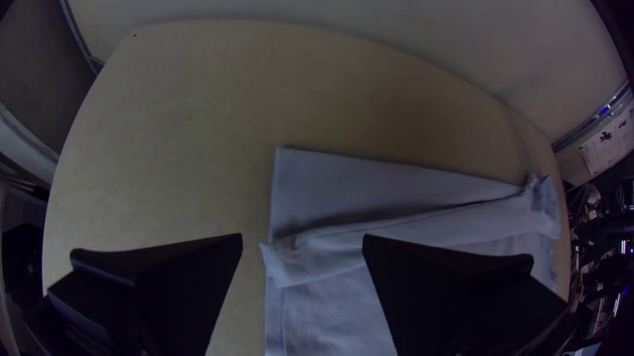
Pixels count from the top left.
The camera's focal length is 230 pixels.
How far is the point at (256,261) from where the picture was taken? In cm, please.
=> 17.3cm
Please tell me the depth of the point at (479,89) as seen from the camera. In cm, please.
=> 37.1cm
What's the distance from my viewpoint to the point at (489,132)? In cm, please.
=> 31.8cm
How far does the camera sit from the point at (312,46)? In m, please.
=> 0.277m
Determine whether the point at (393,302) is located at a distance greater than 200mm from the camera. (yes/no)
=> no
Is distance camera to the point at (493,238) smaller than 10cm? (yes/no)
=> no
